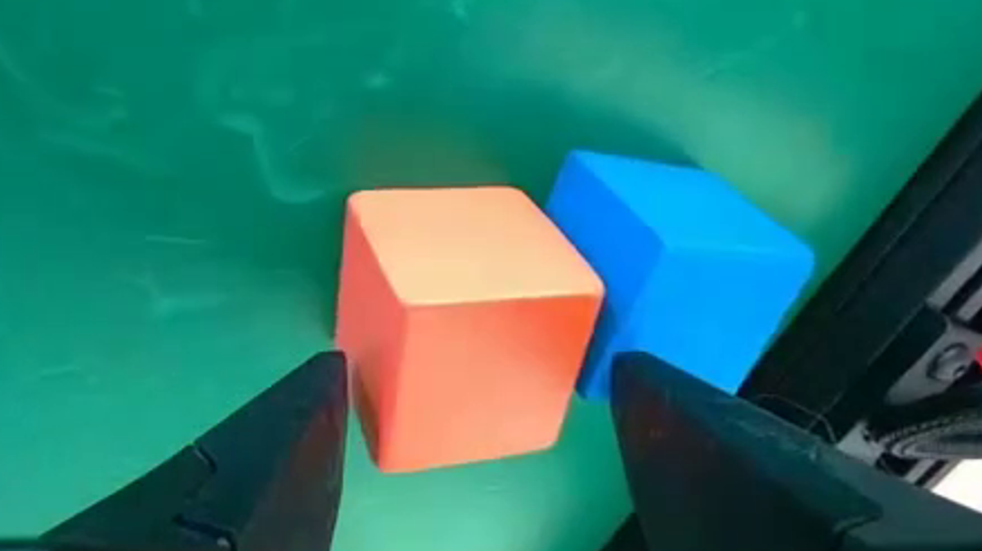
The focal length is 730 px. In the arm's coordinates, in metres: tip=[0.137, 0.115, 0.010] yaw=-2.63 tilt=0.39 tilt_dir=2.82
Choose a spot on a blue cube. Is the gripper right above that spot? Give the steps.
Blue cube: pixel (705, 269)
Where the gripper would land: (499, 391)
Gap right in the image ≈ 0.027 m
Gap up in the image ≈ 0.021 m
Image right, in the arm's axes = (cos(yaw), sin(yaw)) = (cos(-2.63), sin(-2.63)) = (-0.872, -0.490)
Image up, in the arm's axes = (-sin(yaw), cos(yaw)) = (0.490, -0.872)
Move = gap right × image right + gap up × image up = 0.027 × (-0.872, -0.490) + 0.021 × (0.490, -0.872) = (-0.013, -0.032) m
New position = tip + move = (0.137, 0.115) + (-0.013, -0.032) = (0.124, 0.083) m
Length of the move = √((-0.013)² + (-0.032)²) = 0.035 m
Lined up (within 0.02 m)? 0.035 ≥ 0.02, so no
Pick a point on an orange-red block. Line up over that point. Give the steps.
Orange-red block: pixel (469, 290)
Where the gripper would land: (499, 391)
Gap right in the image ≈ -0.007 m
Gap up in the image ≈ 0.023 m
Image right, in the arm's axes = (cos(yaw), sin(yaw)) = (cos(-2.63), sin(-2.63)) = (-0.872, -0.490)
Image up, in the arm's axes = (-sin(yaw), cos(yaw)) = (0.490, -0.872)
Move = gap right × image right + gap up × image up = -0.007 × (-0.872, -0.490) + 0.023 × (0.490, -0.872) = (0.017, -0.017) m
New position = tip + move = (0.137, 0.115) + (0.017, -0.017) = (0.154, 0.098) m
Length of the move = √(0.017² + (-0.017)²) = 0.024 m
Lined up to begin with (within 0.02 m)? 0.024 ≥ 0.02, so no
